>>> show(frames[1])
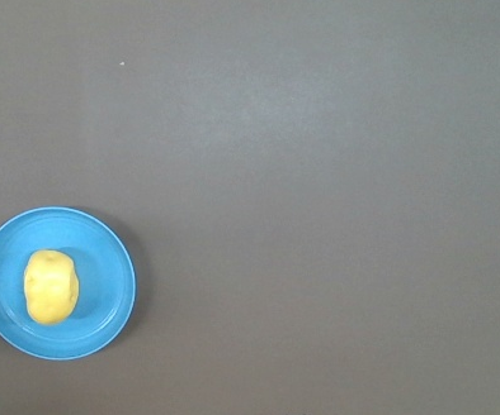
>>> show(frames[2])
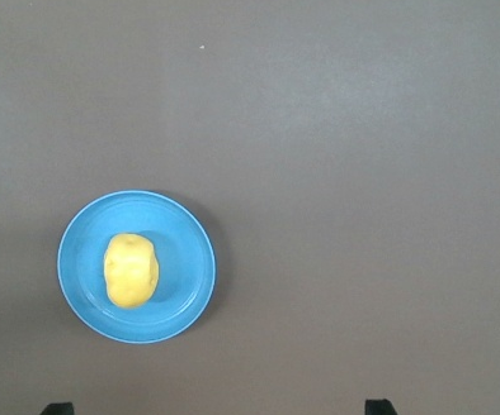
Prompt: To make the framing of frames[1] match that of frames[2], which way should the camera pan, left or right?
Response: left

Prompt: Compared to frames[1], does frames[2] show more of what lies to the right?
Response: no

